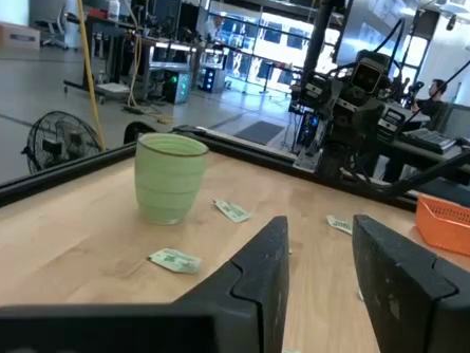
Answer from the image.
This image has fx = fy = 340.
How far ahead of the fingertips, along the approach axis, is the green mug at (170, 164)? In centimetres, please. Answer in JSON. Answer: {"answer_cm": 28.6}
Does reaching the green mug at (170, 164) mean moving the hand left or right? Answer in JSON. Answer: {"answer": "left"}
